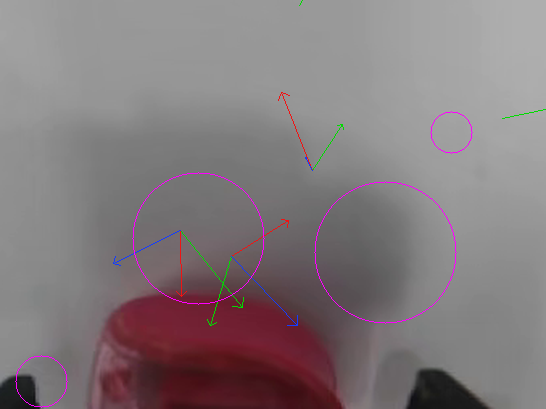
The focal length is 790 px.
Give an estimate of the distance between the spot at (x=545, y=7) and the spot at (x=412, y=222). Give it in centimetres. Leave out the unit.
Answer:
3.7
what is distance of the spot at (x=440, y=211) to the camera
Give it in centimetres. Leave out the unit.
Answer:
12.8
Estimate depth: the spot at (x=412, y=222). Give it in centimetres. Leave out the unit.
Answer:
12.8
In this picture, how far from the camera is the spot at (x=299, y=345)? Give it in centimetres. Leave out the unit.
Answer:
12.2
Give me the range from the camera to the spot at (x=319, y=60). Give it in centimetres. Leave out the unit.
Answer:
11.9
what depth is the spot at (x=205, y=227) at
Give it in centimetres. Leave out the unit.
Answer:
12.6
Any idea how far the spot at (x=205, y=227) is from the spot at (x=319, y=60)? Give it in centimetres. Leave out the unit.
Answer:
3.2
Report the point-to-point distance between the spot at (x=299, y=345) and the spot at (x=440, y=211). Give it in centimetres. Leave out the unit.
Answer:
3.1
